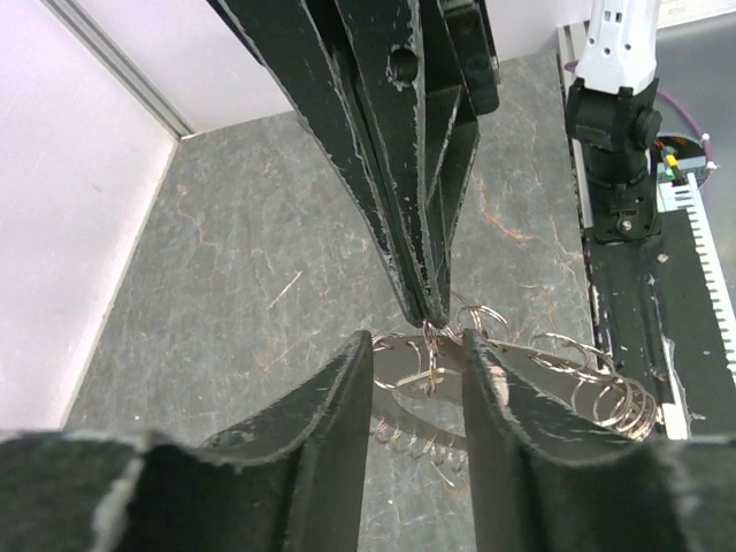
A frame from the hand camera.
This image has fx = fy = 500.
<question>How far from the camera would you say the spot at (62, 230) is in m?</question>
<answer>0.794 m.</answer>
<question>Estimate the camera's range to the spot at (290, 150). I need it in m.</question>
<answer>0.845 m.</answer>
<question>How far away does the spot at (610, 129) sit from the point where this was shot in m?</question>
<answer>0.464 m.</answer>
